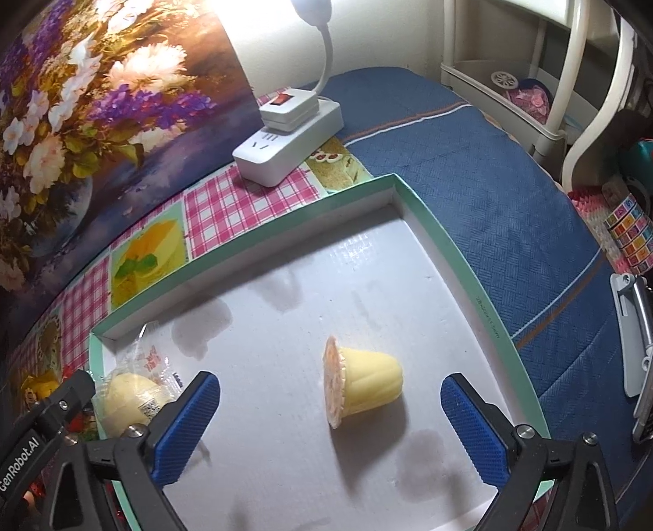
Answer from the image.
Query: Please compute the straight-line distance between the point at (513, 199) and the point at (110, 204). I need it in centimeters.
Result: 40.9 centimetres
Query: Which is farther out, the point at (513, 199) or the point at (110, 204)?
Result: The point at (110, 204)
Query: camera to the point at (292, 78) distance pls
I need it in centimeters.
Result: 32.0 centimetres
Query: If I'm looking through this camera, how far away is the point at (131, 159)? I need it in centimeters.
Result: 21.2 centimetres
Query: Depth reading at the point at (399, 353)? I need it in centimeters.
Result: 15.0 centimetres
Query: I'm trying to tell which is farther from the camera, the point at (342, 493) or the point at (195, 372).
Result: The point at (195, 372)
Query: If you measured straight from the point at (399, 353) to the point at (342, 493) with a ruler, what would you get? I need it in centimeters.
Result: 9.4 centimetres
